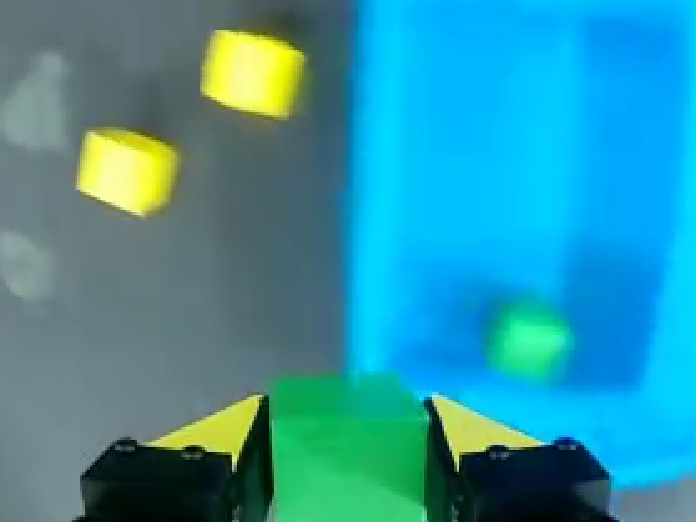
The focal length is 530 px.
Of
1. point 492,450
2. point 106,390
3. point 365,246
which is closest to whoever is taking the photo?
point 492,450

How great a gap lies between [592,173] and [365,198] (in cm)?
12.4

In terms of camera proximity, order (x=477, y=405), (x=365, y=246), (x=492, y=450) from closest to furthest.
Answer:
(x=492, y=450), (x=365, y=246), (x=477, y=405)

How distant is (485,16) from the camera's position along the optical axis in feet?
0.700

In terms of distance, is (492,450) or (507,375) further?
(507,375)

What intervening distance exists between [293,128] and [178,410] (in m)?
0.186

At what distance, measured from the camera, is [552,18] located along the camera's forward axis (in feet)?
0.686

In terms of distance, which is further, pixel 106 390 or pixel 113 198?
pixel 106 390

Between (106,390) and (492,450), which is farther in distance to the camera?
(106,390)

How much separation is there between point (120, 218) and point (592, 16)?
262 millimetres

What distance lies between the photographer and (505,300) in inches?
10.13

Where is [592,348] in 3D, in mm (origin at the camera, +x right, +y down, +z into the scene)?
(130, 49, 259)

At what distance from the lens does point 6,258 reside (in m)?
0.293

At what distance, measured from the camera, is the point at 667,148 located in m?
0.219

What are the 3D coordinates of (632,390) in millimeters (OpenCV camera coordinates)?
(156, 76, 258)

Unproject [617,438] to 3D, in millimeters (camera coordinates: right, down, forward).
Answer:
(132, 91, 228)

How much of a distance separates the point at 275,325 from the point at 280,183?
0.250ft

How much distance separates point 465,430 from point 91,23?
0.268m

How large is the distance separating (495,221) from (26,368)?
321 mm

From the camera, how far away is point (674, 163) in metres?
0.220

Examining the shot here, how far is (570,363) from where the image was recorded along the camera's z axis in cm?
26.4

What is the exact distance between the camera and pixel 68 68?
0.249m

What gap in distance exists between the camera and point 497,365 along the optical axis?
26.4cm
